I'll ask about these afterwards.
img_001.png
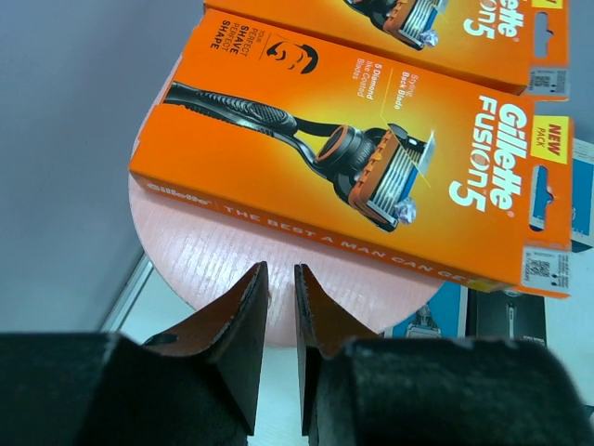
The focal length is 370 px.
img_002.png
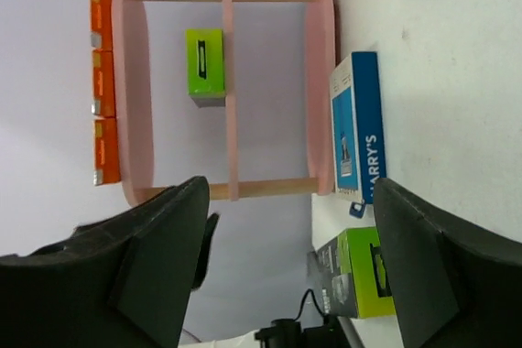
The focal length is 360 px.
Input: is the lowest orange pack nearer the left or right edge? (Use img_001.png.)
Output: right
